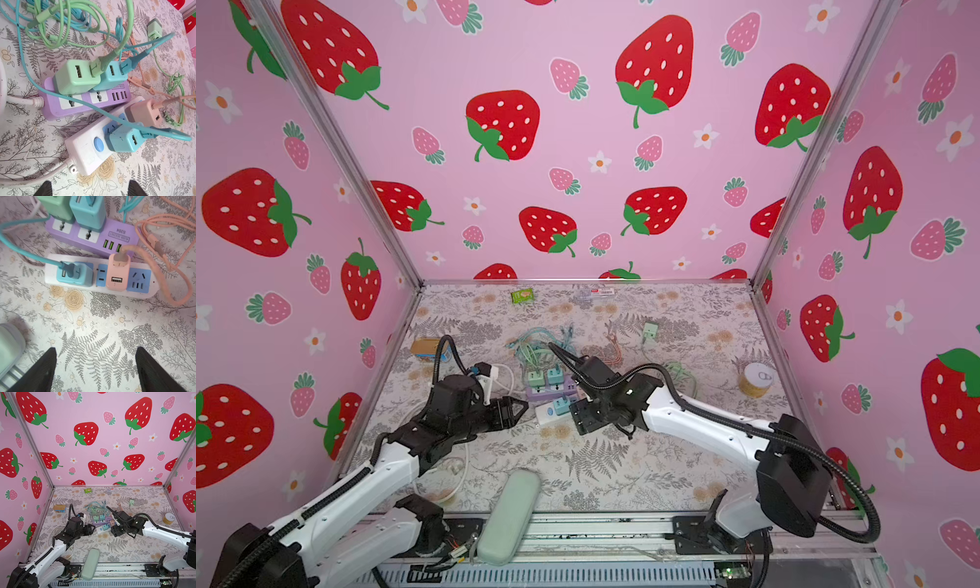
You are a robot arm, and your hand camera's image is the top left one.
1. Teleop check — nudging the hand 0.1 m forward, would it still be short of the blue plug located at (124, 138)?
No
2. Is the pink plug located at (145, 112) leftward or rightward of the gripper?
Right
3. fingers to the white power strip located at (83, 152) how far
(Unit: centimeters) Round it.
Roughly 8 cm
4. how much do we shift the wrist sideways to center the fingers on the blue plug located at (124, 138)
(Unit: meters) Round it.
Right 0.04 m
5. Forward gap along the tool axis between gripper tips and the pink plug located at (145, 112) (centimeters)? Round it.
Roughly 12 cm
